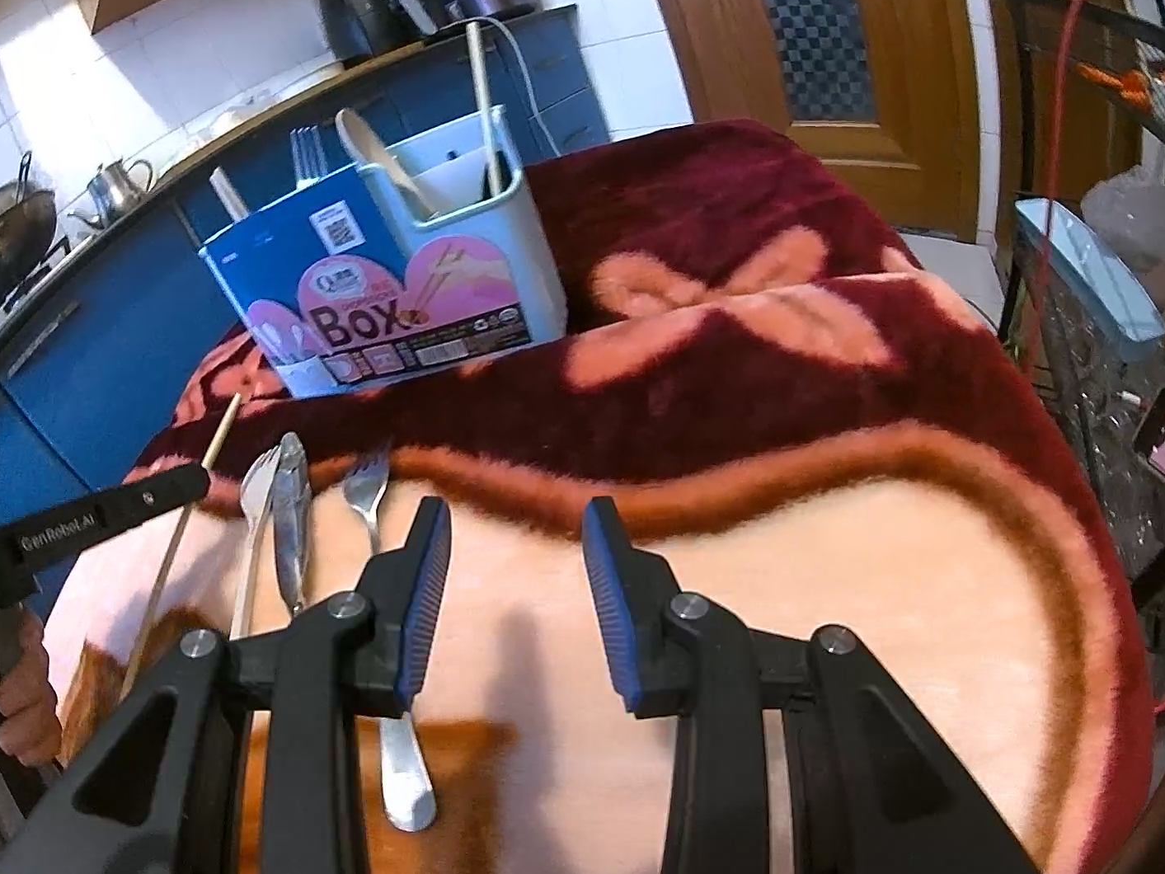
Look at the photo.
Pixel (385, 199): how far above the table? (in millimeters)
94 millimeters.
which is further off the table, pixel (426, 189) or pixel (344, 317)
Pixel (426, 189).
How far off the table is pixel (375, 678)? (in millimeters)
74 millimeters.
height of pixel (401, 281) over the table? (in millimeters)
54 millimeters.
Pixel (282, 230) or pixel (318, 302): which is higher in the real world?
Pixel (282, 230).
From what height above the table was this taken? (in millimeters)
139 millimeters.
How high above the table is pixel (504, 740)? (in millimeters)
0 millimeters.
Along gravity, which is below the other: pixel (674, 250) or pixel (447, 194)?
Pixel (674, 250).
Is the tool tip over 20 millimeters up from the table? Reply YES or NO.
YES.
